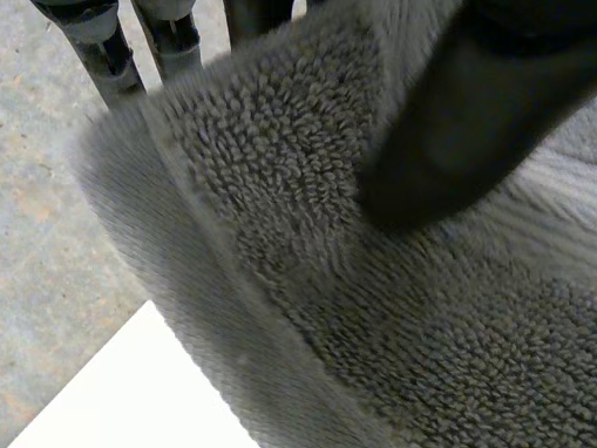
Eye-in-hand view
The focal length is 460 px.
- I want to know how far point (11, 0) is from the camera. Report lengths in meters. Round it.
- Point (11, 0) sits about 0.49 m away.
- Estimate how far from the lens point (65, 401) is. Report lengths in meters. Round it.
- It's about 0.41 m away.
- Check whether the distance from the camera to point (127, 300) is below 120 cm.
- yes
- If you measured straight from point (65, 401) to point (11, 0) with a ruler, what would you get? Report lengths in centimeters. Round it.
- 40 cm
